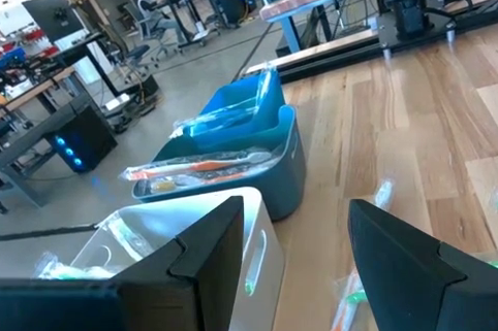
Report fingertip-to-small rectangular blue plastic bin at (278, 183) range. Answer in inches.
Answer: roughly 9.3 inches
